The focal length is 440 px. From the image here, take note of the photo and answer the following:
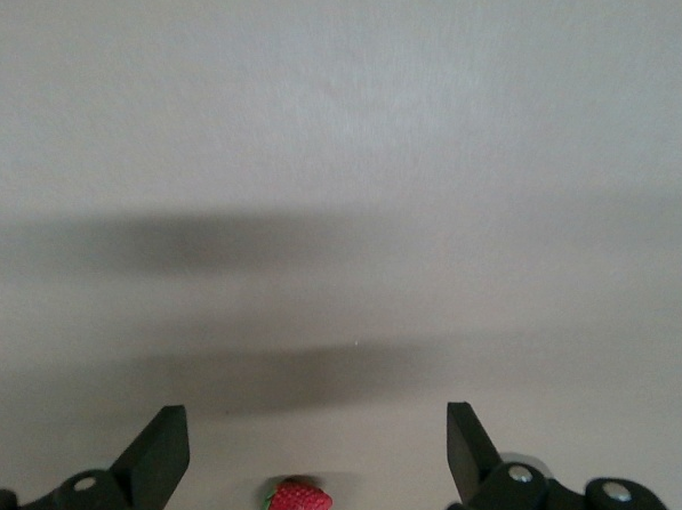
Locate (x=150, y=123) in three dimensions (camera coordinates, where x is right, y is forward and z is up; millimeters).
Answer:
(-88, 204, 61)

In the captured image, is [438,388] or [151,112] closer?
[151,112]

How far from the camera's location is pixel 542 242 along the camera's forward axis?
23.2cm

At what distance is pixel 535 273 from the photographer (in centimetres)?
23.5

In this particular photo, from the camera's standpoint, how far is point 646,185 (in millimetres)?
231

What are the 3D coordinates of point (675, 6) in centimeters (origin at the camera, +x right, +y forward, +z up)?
(16.5, 21.5, 12.3)

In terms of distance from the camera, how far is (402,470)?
0.252m

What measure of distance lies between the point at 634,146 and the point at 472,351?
0.138m

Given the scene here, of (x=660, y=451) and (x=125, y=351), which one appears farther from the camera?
(x=660, y=451)

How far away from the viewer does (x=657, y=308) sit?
0.806 feet

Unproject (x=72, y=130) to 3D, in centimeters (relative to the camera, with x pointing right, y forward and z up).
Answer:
(-12.3, 20.2, 5.7)

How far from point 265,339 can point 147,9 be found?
16.3 centimetres

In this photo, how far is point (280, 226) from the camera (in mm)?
219

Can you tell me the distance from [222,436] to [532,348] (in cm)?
17.7

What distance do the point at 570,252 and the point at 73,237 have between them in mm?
252

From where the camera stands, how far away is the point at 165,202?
0.212 m

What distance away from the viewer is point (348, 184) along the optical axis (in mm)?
218

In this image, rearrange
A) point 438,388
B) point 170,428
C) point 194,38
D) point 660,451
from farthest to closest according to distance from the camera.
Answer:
1. point 660,451
2. point 438,388
3. point 194,38
4. point 170,428

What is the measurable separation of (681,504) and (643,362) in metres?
0.105

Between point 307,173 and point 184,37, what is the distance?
0.269 ft

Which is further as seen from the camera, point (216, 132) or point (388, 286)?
point (388, 286)

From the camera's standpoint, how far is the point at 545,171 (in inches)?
8.85

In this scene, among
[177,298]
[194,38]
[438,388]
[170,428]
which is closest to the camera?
[170,428]
